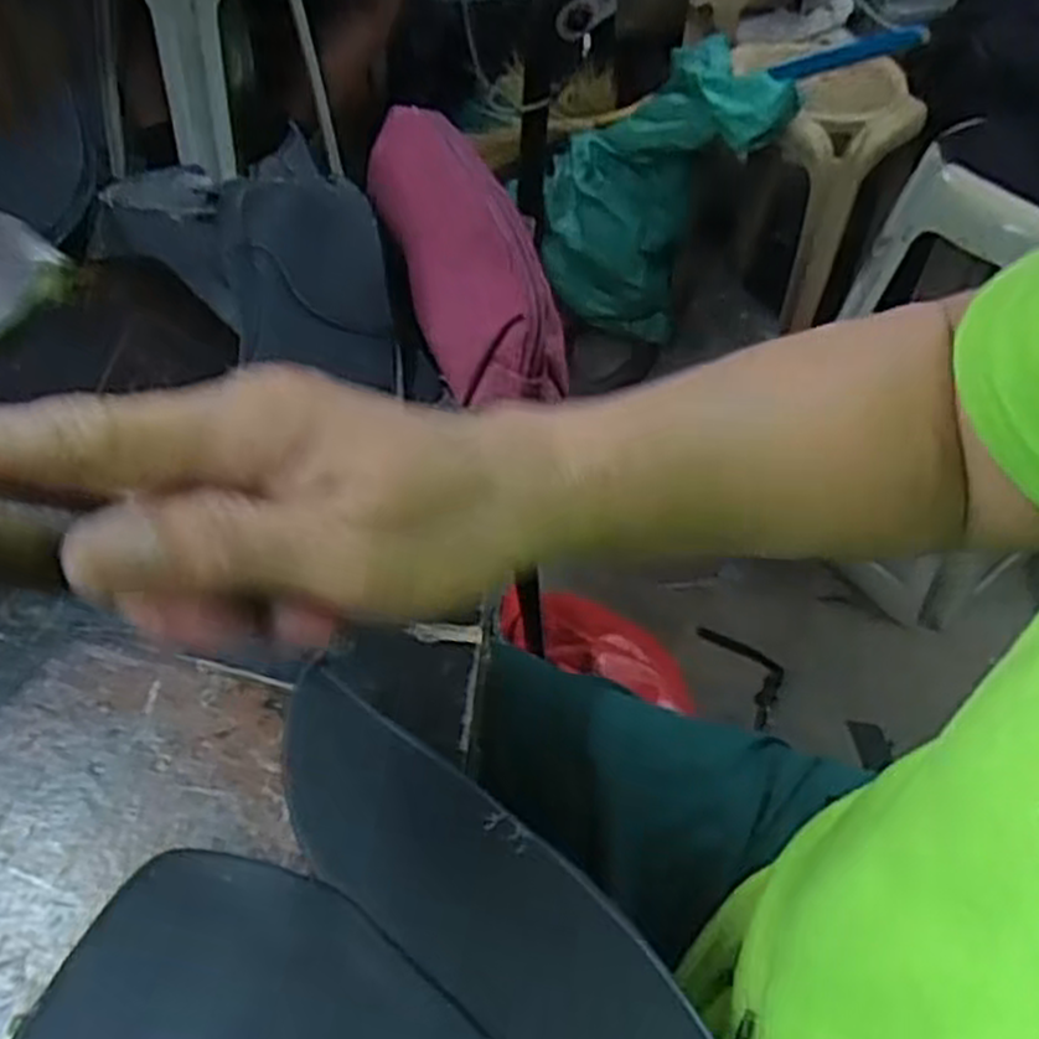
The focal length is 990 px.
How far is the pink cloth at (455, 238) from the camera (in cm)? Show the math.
Edge pixels: (408, 106), (521, 398)
Actual span ≈ 17.2 cm
Span in the image = √((521 - 408)² + (398 - 106)²) = 313 px
Distance = focal length × actual span / span in the image = 990 × 17.2 / 313 = 54.4 cm
